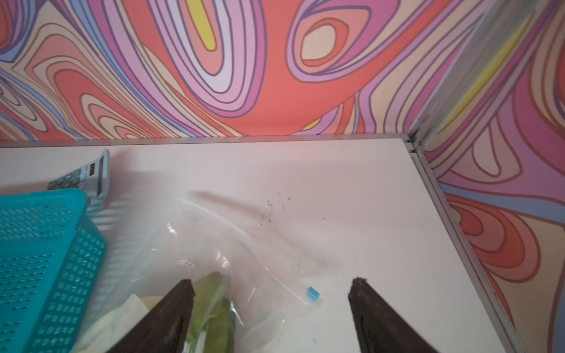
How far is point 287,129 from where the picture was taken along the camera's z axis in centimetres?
49.0

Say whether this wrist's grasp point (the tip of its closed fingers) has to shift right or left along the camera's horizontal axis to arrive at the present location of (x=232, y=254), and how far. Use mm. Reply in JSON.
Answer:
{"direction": "left", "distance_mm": 64}

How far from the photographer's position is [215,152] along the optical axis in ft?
1.50

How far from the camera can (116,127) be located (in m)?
0.50

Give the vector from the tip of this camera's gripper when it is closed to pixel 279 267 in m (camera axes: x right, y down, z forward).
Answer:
(0.014, 0.086, 0.221)

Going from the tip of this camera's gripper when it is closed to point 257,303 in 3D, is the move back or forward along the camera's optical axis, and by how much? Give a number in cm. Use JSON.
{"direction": "forward", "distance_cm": 19.6}

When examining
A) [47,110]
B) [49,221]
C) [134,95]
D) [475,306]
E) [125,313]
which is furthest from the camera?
[47,110]

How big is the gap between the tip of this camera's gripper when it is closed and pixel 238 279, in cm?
24.2

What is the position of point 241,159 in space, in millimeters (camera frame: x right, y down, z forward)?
(-66, -35, 443)

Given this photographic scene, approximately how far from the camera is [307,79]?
396 millimetres

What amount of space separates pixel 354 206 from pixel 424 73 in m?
0.28

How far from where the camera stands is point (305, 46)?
35.2cm

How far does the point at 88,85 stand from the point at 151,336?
1.792 feet

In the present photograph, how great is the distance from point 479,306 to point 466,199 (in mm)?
177

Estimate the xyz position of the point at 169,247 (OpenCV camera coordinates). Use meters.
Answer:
(-0.175, 0.114, 0.340)

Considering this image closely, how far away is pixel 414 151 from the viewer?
0.46 metres

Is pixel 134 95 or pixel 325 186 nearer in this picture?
pixel 325 186

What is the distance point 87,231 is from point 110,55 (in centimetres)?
30.3

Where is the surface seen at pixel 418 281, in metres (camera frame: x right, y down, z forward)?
(0.221, 0.147, 0.295)

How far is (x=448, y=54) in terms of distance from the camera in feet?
1.16

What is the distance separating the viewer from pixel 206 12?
0.32m

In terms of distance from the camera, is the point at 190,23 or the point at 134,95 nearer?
the point at 190,23

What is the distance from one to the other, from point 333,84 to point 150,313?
0.43m

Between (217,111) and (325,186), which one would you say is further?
(217,111)

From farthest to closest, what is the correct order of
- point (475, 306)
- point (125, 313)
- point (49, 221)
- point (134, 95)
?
point (134, 95) → point (49, 221) → point (475, 306) → point (125, 313)

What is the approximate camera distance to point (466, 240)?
1.184 ft

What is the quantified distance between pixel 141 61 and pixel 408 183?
56.3cm
